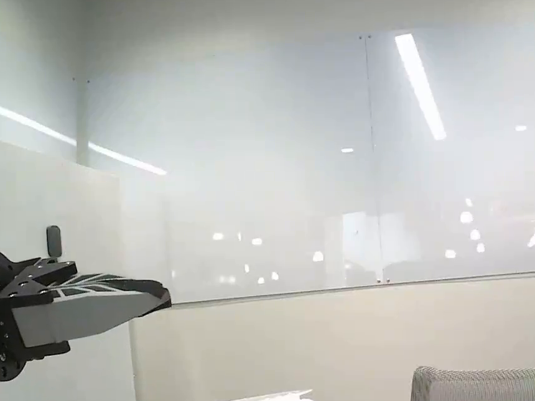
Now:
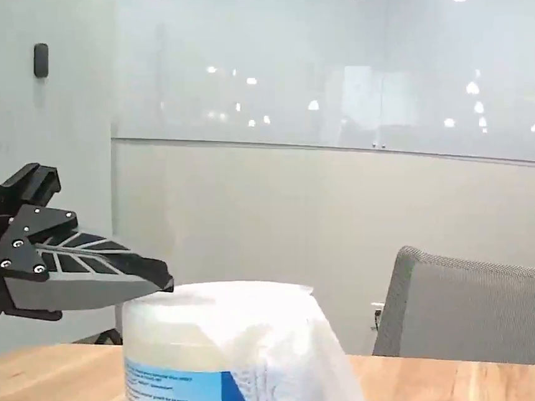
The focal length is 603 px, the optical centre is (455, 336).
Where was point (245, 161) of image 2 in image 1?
[258, 313]
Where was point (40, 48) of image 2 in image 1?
[51, 230]
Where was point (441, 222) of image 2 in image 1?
[454, 343]
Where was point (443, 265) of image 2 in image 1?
[459, 379]
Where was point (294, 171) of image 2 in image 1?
[306, 316]
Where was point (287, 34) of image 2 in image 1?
[285, 191]
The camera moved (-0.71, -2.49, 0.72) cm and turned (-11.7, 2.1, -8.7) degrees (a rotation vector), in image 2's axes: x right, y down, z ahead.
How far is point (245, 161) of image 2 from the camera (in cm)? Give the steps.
Same point in image 1: (258, 313)
Lens distortion: small
With the camera's turn undone = (258, 313) rotated by (11.7, -2.1, 8.7) degrees = (242, 153)
Shift in y = 153 - 161 = -8 px, too small to triangulate
Estimated depth ≈ 273.9 cm
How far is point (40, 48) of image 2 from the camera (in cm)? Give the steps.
Same point in image 1: (51, 230)
Lens distortion: too large to triangulate
Estimated depth ≈ 201.6 cm
